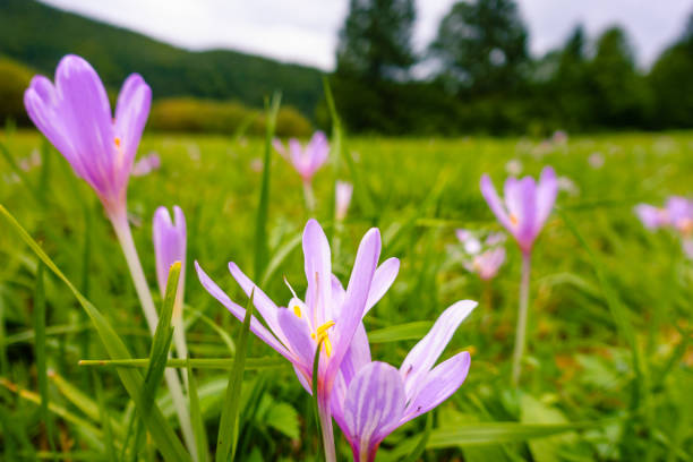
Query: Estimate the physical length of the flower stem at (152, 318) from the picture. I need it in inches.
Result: 4.1 inches.
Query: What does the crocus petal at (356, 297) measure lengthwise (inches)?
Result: 1.8 inches.
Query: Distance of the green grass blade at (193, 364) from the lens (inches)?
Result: 6.3 inches.
